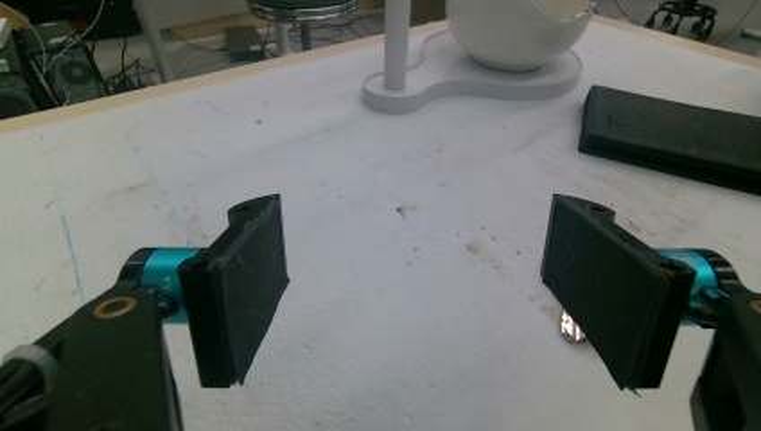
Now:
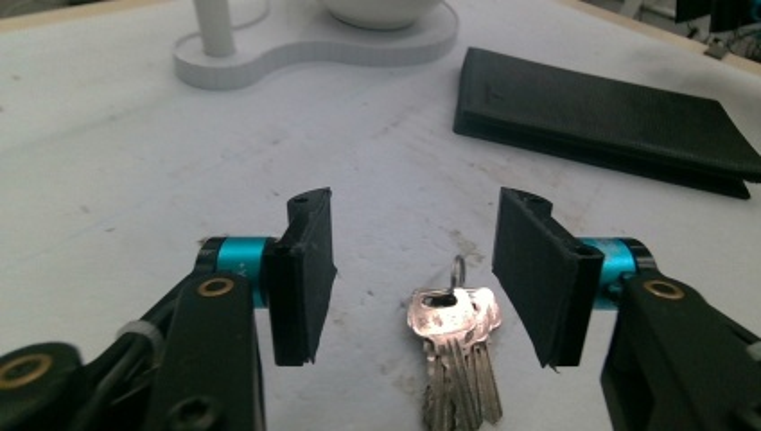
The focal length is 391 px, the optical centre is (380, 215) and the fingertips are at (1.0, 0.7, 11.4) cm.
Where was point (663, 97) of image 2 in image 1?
out of view
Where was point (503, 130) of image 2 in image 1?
[623, 150]
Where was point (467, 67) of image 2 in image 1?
[590, 101]
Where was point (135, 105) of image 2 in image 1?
[339, 121]
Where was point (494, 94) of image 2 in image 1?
[616, 122]
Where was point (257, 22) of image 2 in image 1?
[418, 65]
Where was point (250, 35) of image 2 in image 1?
[414, 74]
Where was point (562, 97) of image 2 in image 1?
[680, 126]
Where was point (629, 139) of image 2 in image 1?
[747, 161]
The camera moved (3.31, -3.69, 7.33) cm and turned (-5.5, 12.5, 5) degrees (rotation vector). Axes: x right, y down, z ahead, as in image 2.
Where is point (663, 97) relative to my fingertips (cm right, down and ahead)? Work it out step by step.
In image 1: out of view, so can't triangulate
Depth ≈ 27.8 cm
Right of the camera ≈ 20.3 cm
Down from the camera ≈ -8.5 cm
Offset = (right, down, depth) - fingertips = (20.3, -8.5, 27.8) - (1.0, 0.7, 11.4) = (19.3, -9.2, 16.4) cm
Would the fingertips close on that exact spot? no
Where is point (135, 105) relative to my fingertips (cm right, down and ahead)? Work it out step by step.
In image 1: (339, 121)
Lens distortion: small
Without the rotation = (339, 121) rotated by (5.5, -12.5, -5) degrees = (236, 82)
Shift in x = 236 - 135 = 101 px
Pixels from centre = 236 - 380 = -144 px
Depth = (focal length · move right - pixels from centre · move ahead) / shift = (391 · 3.31 - (-144) · 7.33) / 101 = (1294.21 - (-1055.52)) / 101 = 2349.73 / 101 = 23.3 cm
Right of the camera ≈ -14.8 cm
Down from the camera ≈ -6.7 cm
Offset = (right, down, depth) - fingertips = (-14.8, -6.7, 23.3) - (1.0, 0.7, 11.4) = (-15.8, -7.4, 11.9) cm
Would the fingertips close on that exact spot? no
